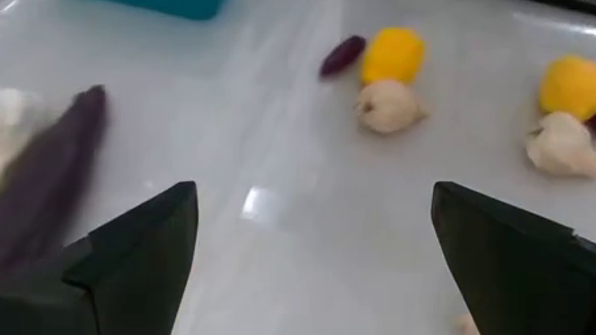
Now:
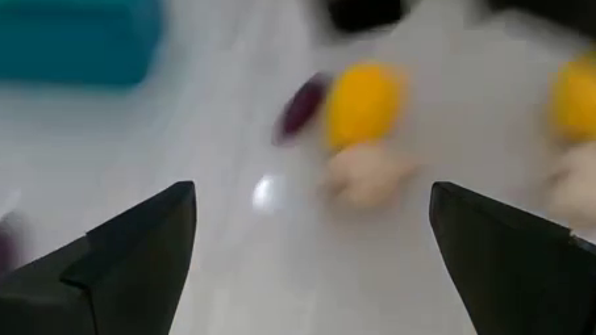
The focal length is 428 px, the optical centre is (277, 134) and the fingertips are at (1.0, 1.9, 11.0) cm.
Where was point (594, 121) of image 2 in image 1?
[572, 102]
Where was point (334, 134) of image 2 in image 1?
[368, 74]
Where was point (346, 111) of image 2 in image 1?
[379, 58]
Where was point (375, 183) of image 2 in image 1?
[396, 111]
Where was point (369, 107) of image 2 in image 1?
[399, 57]
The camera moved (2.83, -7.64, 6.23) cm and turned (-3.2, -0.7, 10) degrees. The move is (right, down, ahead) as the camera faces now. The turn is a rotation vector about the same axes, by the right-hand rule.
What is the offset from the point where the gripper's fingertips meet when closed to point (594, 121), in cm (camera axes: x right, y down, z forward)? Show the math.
In image 1: (572, 102)
Lens distortion: small
Without the rotation = (572, 102) rotated by (3.2, 0.7, -10) degrees = (570, 25)
Disparity in y = 25 − 121 = -96 px
Pixels from centre = 25 − 134 = -109 px
Depth = (focal length × move down − pixels from centre × move ahead) ÷ disparity = (428 × (-7.64) − (-109) × 6.23) ÷ (-96) = (-3269.92 − (-679.07)) ÷ (-96) = -2590.85 ÷ (-96) = 27.0 cm
Right of the camera ≈ 20.3 cm
Down from the camera ≈ -0.8 cm
From the fingertips = (right, down, depth) − fingertips = (20.3, -0.8, 27.0) − (1.0, 1.9, 11.0) = (19.3, -2.7, 16.0) cm
Between the fingers? no
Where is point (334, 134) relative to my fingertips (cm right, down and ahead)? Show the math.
In image 1: (368, 74)
Lens distortion: small
Without the rotation = (368, 74) rotated by (3.2, 0.7, -10) degrees = (360, 34)
Disparity in y = 34 − 134 = -100 px
Pixels from centre = 34 − 134 = -100 px
Depth = (focal length × move down − pixels from centre × move ahead) ÷ disparity = (428 × (-7.64) − (-100) × 6.23) ÷ (-100) = (-3269.92 − (-623)) ÷ (-100) = -2646.92 ÷ (-100) = 26.5 cm
Right of the camera = (x − centre x) × depth ÷ focal length = (334 − 277) × 26.5 ÷ 428 = 3.5 cm
Down from the camera = (y − centre y) × depth ÷ focal length = (134 − 134) × 26.5 ÷ 428 = 0.0 cm
From the fingertips = (right, down, depth) − fingertips = (3.5, 0.0, 26.5) − (1.0, 1.9, 11.0) = (2.5, -1.9, 15.5) cm
Between the fingers? no
